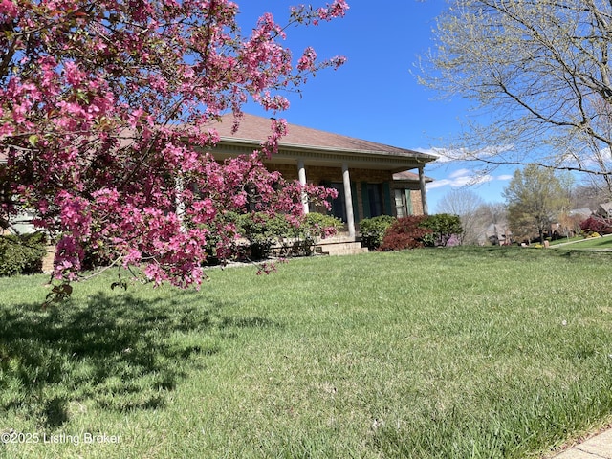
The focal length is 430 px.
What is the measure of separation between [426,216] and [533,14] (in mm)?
7149

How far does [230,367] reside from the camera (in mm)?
3236

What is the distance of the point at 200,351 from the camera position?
3.70 m

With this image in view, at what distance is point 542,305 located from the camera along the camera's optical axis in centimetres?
470

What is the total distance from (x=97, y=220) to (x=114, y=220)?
13cm

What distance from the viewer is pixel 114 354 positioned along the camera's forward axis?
12.1ft

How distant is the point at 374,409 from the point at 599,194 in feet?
43.1

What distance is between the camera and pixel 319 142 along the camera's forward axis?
53.1 ft

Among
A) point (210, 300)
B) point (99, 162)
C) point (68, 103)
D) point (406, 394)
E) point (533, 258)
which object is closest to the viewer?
point (68, 103)

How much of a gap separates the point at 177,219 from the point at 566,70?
34.3 ft

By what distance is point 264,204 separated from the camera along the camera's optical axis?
403 centimetres

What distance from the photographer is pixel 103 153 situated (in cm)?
305

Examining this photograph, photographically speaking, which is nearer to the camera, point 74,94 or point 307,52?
point 74,94

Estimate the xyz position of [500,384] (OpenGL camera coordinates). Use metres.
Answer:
(1.18, -0.94, -2.58)

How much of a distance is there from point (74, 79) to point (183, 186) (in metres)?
1.14

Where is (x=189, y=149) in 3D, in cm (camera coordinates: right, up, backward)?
(-87, 59, -319)

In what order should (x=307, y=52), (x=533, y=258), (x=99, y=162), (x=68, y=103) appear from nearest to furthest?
(x=68, y=103), (x=99, y=162), (x=307, y=52), (x=533, y=258)

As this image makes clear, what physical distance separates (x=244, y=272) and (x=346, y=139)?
11.8m

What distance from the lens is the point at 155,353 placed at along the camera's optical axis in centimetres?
368

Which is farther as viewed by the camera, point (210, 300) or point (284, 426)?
point (210, 300)

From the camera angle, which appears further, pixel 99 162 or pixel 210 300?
pixel 210 300

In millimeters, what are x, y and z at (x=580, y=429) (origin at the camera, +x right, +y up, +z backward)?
(1312, -956, -2041)

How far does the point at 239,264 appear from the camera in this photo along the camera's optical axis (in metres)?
10.8
